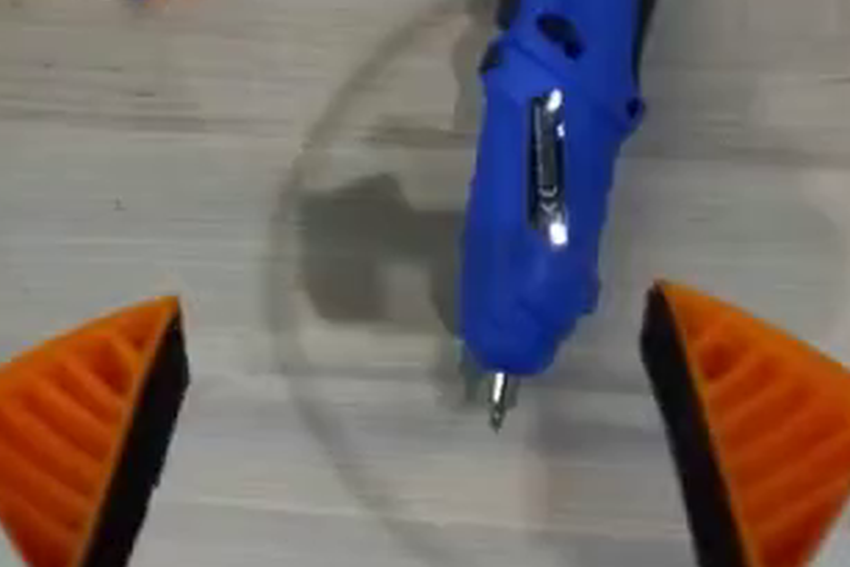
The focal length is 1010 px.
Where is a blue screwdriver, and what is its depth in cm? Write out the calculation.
Pixel: (566, 78)
Opposite edges: (479, 91), (641, 113)
Apparent span = √((641 - 479)² + (113 - 91)²) = 163 px
Physical span ≈ 5.5 cm
Distance = focal length · physical span / apparent span = 1010 · 5.5 / 163 = 34.1 cm
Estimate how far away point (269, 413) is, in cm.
39.1
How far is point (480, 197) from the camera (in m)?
0.33
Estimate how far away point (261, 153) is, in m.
0.37
